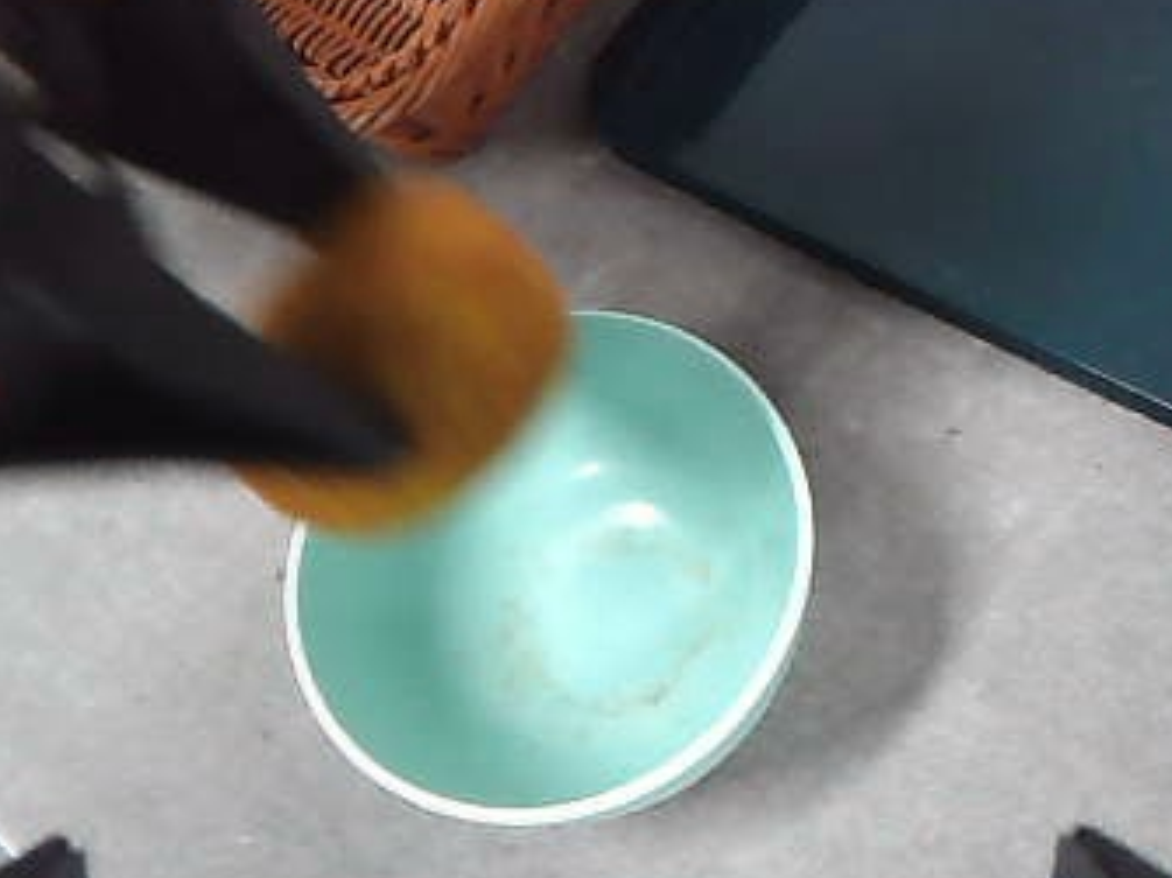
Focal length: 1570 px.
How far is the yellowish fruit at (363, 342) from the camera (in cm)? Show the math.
Physical size: about 4.7 cm
Edge pixels: (287, 279), (500, 455)
Apparent size = sqrt((500 - 287)^2 + (455 - 279)^2) = 276 px
Depth = focal length * physical size / apparent size = 1570 * 4.7 / 276 = 26.7 cm
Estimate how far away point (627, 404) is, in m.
0.385
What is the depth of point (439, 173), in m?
0.462
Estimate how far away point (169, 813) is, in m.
0.404
